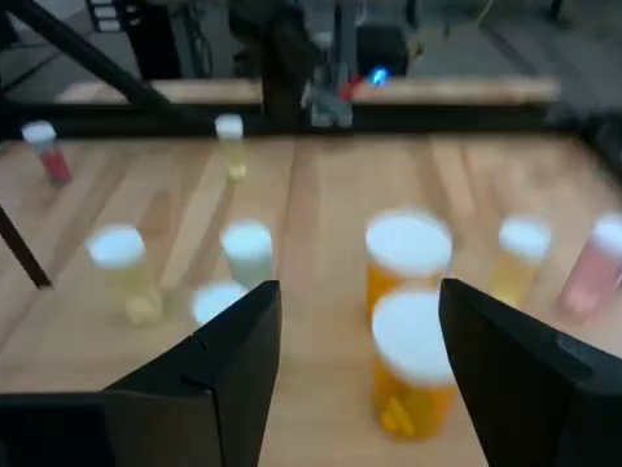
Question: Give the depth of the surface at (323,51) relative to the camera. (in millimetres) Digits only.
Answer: 498

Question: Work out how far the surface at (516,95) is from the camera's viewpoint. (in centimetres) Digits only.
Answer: 58.5

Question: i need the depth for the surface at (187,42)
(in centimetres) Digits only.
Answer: 145.0

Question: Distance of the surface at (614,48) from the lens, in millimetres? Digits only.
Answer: 2993

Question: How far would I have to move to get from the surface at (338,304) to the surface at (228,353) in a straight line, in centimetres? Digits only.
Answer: 20.2

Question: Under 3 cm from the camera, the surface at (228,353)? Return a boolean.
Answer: false

